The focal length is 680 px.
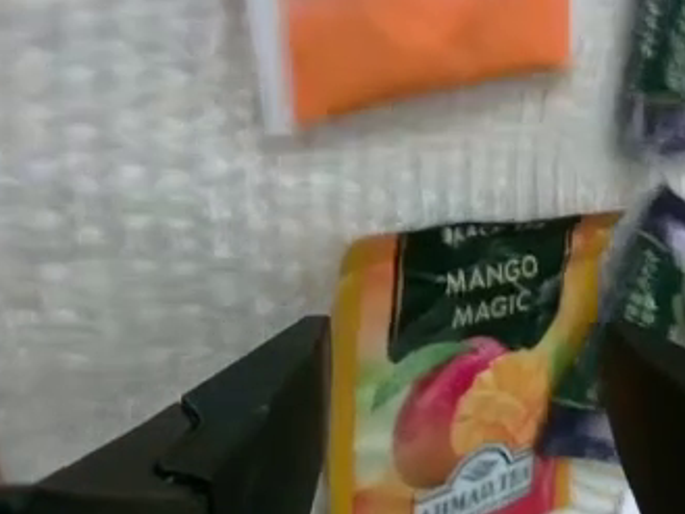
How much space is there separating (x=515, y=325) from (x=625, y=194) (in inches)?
1.59

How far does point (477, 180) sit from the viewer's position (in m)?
0.124

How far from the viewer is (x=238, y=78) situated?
0.098 metres

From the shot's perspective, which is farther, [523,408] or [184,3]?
[523,408]

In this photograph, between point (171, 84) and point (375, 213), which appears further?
point (375, 213)

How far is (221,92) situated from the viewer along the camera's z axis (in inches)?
3.85

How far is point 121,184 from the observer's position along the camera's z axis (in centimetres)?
9.5

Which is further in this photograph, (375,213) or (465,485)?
(465,485)

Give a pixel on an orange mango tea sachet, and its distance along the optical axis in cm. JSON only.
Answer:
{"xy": [457, 402], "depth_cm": 13.6}

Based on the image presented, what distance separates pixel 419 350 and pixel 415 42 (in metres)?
0.056

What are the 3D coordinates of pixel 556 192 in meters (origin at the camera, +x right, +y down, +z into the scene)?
(0.044, -0.013, 0.135)

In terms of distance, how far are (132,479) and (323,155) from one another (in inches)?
2.40

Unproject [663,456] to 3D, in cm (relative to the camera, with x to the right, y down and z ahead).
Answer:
(4.1, 2.6, 8.3)

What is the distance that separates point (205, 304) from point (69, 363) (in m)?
0.020

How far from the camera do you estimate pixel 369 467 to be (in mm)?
130

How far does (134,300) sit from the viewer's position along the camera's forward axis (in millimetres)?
101

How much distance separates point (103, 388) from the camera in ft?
0.339

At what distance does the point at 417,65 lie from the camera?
11.1 cm
